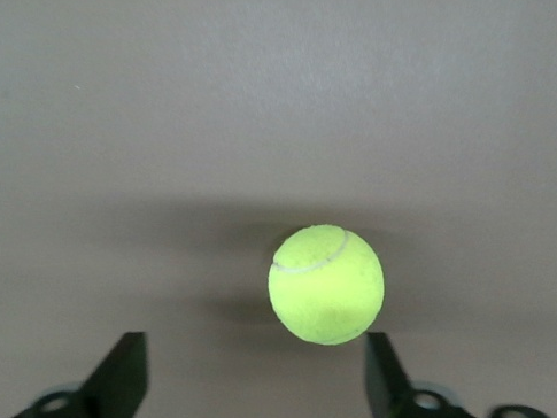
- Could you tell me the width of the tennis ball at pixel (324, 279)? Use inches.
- 2.4 inches.
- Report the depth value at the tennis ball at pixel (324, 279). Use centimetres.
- 22.2 centimetres.
